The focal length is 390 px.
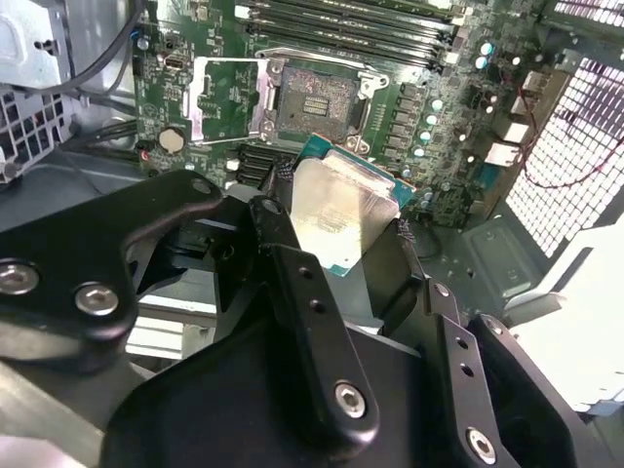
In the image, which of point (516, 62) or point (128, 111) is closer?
point (516, 62)

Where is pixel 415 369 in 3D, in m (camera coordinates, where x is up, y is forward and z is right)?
(-0.031, 0.086, 0.024)

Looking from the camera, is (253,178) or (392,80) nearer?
(392,80)

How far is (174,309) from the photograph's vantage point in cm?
23.2

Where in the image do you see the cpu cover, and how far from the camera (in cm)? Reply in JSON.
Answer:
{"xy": [226, 97], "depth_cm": 30.6}

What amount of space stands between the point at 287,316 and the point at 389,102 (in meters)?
0.27

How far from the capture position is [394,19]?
0.27 meters

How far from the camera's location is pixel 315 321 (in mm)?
74

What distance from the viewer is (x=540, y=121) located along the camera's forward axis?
0.918 feet

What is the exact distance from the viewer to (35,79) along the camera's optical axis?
221 mm

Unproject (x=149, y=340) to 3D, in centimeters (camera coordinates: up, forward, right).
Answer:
(-13.6, 48.1, -20.0)

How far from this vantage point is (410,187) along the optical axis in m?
0.14

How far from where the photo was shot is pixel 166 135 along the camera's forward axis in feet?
1.04

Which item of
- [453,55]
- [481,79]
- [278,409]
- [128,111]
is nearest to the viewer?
[278,409]

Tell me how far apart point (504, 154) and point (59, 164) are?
0.37 m

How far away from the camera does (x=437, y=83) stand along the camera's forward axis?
0.970 ft

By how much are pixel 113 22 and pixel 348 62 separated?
0.588ft
